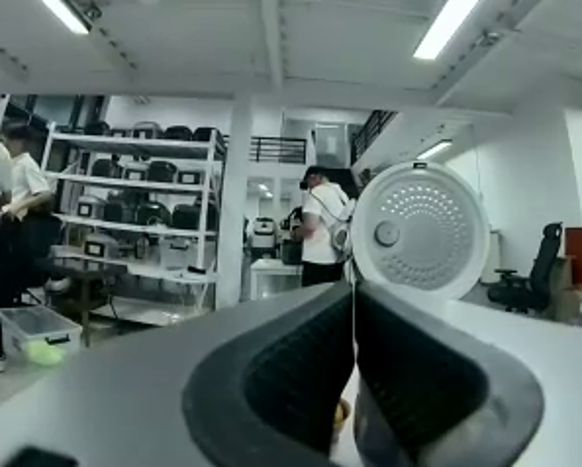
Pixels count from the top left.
### Which is closer to the camera if you compare point [110, 142] and the cooker lid?
The cooker lid

